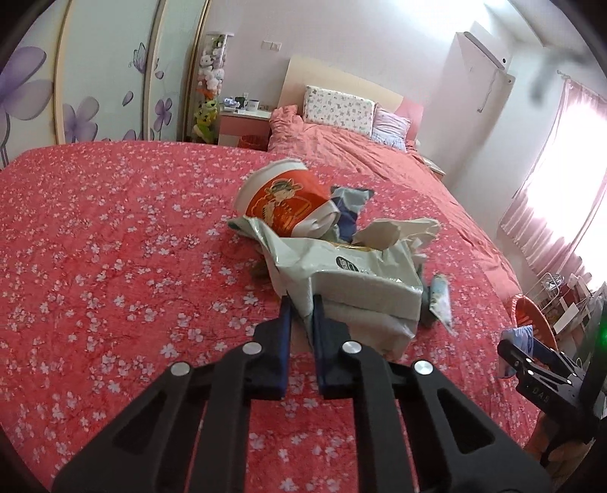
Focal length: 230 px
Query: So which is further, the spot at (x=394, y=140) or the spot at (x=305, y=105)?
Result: The spot at (x=394, y=140).
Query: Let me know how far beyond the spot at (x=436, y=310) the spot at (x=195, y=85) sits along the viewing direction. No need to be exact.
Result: 1333 mm.
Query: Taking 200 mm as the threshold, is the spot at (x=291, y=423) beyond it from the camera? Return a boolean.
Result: False
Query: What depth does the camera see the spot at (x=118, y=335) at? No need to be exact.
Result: 127 mm.
